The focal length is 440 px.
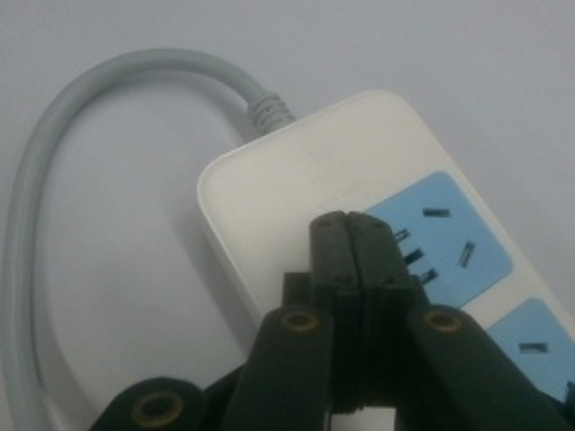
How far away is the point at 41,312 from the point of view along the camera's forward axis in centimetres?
13.0

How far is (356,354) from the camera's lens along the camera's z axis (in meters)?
0.077

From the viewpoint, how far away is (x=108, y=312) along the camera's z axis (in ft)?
0.435

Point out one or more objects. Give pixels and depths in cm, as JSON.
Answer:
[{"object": "blue socket", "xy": [443, 238], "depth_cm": 11.8}]

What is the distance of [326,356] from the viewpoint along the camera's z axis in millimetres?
62

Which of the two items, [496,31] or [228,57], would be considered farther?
[496,31]

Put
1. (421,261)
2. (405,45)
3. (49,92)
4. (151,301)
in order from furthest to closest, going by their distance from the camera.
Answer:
1. (405,45)
2. (49,92)
3. (151,301)
4. (421,261)

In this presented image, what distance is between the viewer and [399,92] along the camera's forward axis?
0.564 ft

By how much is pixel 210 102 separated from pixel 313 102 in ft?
0.125

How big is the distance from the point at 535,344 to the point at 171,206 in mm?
114

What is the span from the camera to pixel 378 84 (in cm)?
17.2

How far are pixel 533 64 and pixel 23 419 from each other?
22.3 cm

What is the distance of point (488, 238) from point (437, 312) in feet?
0.189

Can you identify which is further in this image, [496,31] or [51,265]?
[496,31]

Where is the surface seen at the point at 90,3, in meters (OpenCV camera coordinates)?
(-0.075, -0.081, 0.172)

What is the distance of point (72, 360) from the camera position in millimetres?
127

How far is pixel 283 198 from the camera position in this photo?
11.7cm

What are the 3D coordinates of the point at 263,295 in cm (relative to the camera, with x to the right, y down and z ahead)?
(-0.5, 1.8, 10.2)
